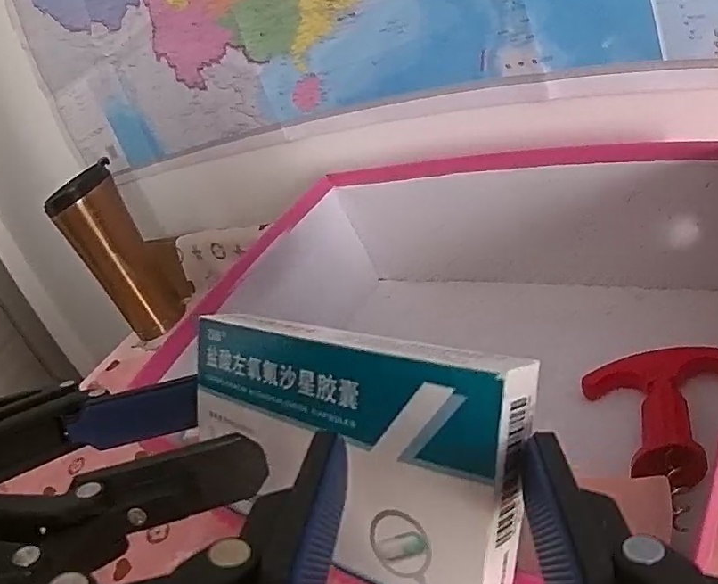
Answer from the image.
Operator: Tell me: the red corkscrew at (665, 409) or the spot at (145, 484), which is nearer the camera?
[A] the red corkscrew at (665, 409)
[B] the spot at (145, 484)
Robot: B
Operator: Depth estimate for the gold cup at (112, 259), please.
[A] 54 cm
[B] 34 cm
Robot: A
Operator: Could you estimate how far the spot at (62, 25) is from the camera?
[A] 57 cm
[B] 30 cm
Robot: A
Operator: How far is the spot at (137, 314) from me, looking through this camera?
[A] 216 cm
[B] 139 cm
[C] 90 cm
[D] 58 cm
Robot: D
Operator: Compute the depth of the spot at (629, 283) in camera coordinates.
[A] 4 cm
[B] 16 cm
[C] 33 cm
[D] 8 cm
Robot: C
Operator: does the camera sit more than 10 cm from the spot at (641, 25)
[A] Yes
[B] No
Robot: A
